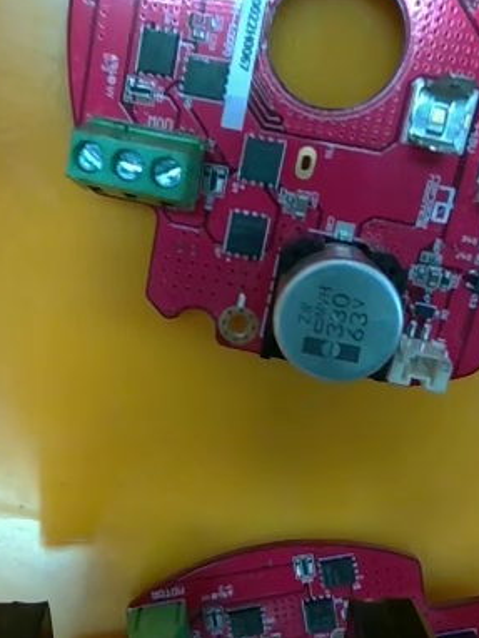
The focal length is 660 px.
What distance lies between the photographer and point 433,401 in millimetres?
113

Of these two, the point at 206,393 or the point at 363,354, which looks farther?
the point at 206,393

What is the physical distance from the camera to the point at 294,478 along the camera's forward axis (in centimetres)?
11.6

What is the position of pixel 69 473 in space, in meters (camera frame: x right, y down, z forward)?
(-0.030, 0.027, 0.113)

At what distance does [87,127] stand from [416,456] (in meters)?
0.078

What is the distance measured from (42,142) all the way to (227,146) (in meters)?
0.029

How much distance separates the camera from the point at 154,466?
0.114 meters

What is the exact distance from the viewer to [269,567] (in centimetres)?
11.9

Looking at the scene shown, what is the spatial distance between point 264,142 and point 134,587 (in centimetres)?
8.3

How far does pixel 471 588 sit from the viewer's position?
0.413 ft

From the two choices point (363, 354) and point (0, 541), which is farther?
point (0, 541)

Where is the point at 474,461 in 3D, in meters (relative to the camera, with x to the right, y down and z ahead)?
(0.041, 0.025, 0.117)

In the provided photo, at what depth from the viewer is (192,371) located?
109 mm

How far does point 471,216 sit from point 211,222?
3.6 centimetres

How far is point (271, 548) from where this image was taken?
0.389ft

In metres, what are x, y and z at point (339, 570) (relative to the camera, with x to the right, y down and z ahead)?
(0.018, 0.045, 0.120)

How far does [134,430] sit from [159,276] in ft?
0.097

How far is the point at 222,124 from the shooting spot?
0.091 m

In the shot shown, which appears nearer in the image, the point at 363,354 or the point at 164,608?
the point at 363,354

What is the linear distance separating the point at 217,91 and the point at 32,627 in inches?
3.24

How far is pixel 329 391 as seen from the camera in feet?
0.366
